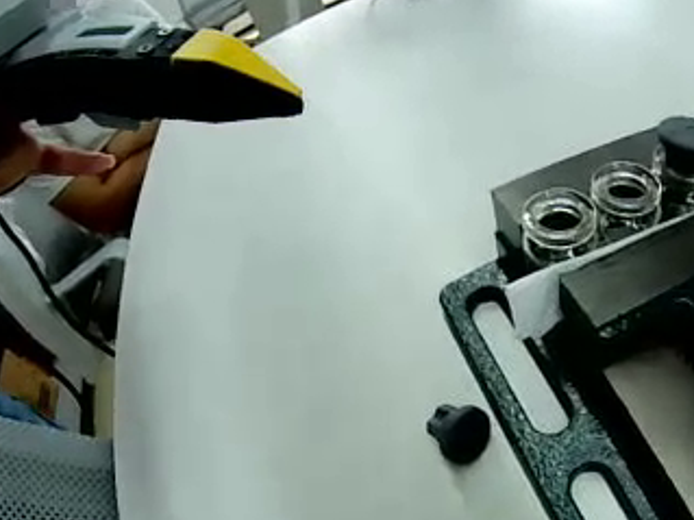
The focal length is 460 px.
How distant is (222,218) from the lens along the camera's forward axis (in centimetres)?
28.4

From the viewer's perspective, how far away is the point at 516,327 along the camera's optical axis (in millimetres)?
115

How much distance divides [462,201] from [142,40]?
15.2cm

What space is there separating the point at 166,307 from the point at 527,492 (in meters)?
0.216

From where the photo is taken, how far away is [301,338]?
192 millimetres

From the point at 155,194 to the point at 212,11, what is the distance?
3.498 meters

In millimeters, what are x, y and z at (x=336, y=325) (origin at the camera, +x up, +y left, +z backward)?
(-26, 5, -188)

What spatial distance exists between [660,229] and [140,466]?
0.761 ft

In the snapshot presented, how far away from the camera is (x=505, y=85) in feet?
0.843

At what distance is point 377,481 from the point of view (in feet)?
0.453

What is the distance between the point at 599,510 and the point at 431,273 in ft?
0.362

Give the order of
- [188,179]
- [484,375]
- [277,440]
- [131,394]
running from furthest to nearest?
[188,179], [131,394], [277,440], [484,375]

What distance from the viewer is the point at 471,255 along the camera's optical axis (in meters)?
0.181

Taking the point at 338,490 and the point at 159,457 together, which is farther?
the point at 159,457

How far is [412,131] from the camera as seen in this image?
25.8cm

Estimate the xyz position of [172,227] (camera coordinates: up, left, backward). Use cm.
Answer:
(2.8, 12.4, -31.1)

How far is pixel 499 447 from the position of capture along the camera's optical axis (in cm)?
12.8

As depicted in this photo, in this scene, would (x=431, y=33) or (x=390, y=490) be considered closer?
(x=390, y=490)

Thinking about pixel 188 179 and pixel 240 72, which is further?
pixel 188 179

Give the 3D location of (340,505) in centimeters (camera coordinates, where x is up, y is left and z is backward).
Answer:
(-8.1, 0.5, -13.8)

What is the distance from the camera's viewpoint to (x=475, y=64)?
29.0cm

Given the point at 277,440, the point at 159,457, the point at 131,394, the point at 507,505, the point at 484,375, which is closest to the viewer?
the point at 507,505

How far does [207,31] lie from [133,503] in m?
0.197
